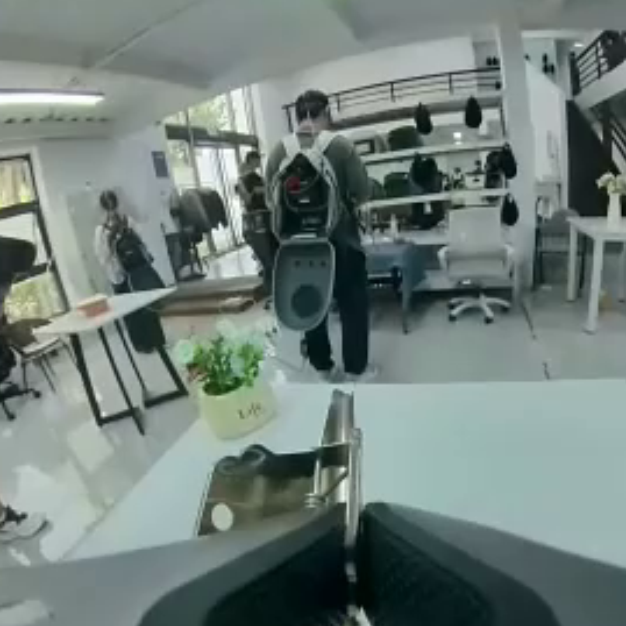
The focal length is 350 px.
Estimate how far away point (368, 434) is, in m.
0.514
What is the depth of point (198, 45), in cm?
260.8
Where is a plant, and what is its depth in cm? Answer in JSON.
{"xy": [226, 359], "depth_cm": 49.9}
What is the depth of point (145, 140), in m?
4.455
